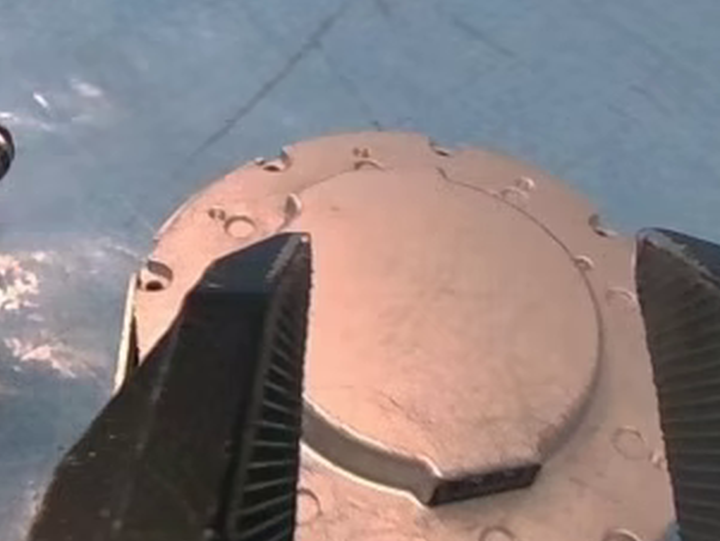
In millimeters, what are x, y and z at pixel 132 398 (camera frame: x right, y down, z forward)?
(-18, 10, 75)

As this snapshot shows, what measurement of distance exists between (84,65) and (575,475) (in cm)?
18.2

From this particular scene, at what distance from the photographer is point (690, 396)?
9.1 cm

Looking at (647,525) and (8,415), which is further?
(8,415)

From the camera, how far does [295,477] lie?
0.083 m

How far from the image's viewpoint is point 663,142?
250 millimetres

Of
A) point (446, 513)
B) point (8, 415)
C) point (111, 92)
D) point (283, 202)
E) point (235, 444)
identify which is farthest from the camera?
point (111, 92)

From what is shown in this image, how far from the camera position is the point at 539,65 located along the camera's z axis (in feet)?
0.876

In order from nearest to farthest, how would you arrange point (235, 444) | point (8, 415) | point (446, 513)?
point (235, 444), point (446, 513), point (8, 415)

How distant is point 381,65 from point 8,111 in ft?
0.337

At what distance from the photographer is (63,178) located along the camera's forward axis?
23.7 centimetres

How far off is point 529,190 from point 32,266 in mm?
119

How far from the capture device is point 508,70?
266 mm

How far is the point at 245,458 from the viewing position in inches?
2.77

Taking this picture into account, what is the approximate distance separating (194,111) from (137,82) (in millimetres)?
20

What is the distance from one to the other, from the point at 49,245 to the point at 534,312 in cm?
12.8

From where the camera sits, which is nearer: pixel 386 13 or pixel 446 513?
pixel 446 513

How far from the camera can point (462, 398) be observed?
0.138 metres

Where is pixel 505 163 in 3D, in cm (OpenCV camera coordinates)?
(2.7, -2.0, 17.3)

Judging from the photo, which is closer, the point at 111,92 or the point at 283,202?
the point at 283,202

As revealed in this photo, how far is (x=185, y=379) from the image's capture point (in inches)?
3.00

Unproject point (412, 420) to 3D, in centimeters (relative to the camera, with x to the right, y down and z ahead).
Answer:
(0.8, 2.1, 13.6)

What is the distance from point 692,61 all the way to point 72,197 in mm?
176
